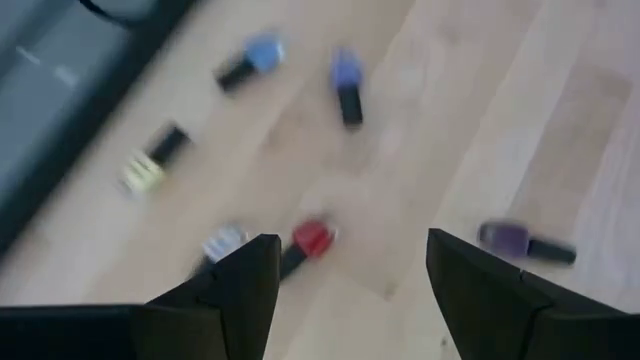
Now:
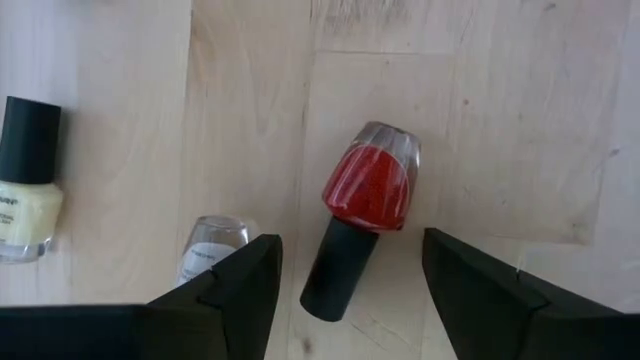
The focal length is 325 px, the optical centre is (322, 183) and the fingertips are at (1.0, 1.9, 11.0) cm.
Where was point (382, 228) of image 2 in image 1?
[310, 255]
